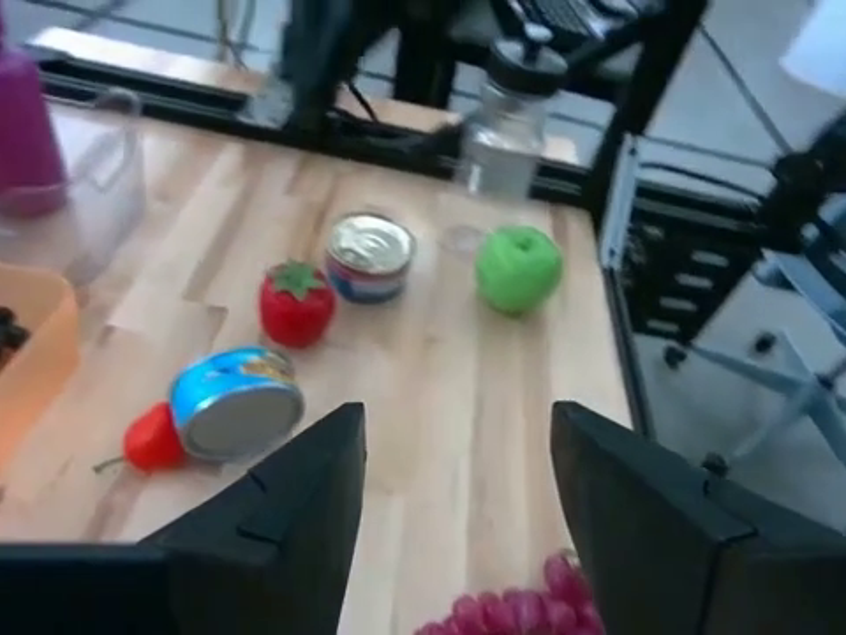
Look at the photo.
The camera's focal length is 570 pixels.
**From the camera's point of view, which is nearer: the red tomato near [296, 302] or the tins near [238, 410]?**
The tins is the nearer one.

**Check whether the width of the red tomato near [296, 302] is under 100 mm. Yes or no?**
Yes.

